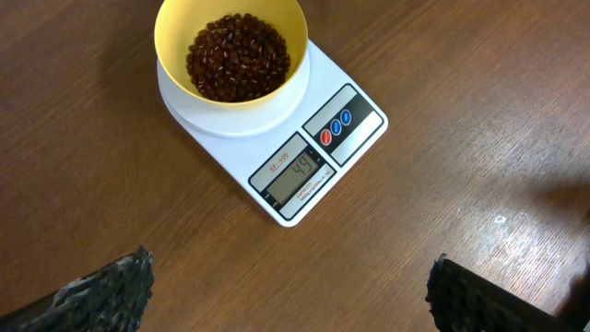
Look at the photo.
**Say which is nearer to the lens: pixel (477, 40) or pixel (276, 147).**
Pixel (276, 147)

**What's the camera's distance to pixel (189, 19) (inches)?**
10.3 inches

**does pixel (292, 280) exceed 18 inches in distance from the camera
Yes or no?**
No

**Pixel (156, 136) is how far from the camera (inches)?**
11.9 inches

**How far are pixel (477, 40) and pixel (292, 280) from each other (inches)?**
13.4 inches

**Depth to pixel (120, 60), please. Use inches.**
12.4 inches

**Need depth of pixel (380, 174) from the camera. Use inches.**
12.2 inches

